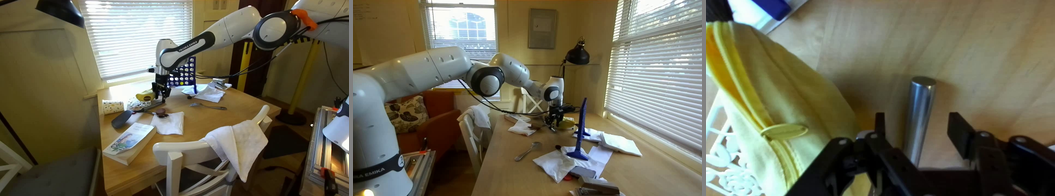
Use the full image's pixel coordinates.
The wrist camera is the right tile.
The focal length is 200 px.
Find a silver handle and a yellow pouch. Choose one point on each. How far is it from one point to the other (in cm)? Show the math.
Silver handle: at (920, 117), depth: about 17.7 cm
Yellow pouch: at (796, 103), depth: about 11.3 cm
Offset across the image: about 8.3 cm
Depth offset = 17.7 - 11.3 = 6.4 cm
Straight-line distance = sqrt(offset across the image^2 + depth offset^2) = sqrt(8.3^2 + 6.4^2) = 10.5 cm
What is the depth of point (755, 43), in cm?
10.0
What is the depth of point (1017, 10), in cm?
14.7
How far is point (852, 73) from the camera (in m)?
0.18
